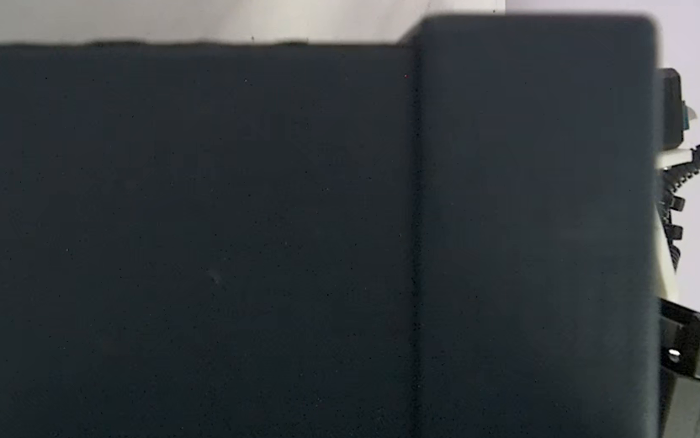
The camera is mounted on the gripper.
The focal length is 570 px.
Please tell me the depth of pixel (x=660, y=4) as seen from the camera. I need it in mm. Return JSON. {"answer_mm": 639}
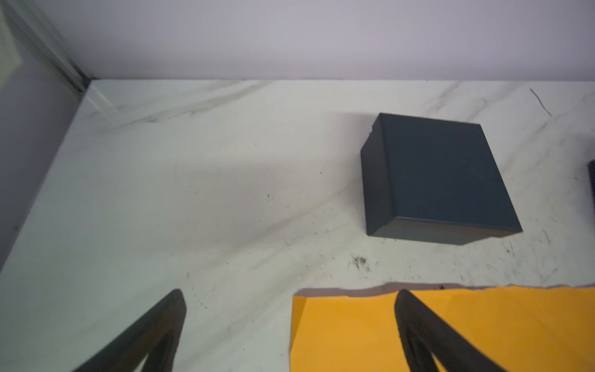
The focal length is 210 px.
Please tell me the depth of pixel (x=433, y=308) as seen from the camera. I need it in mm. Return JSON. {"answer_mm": 238}
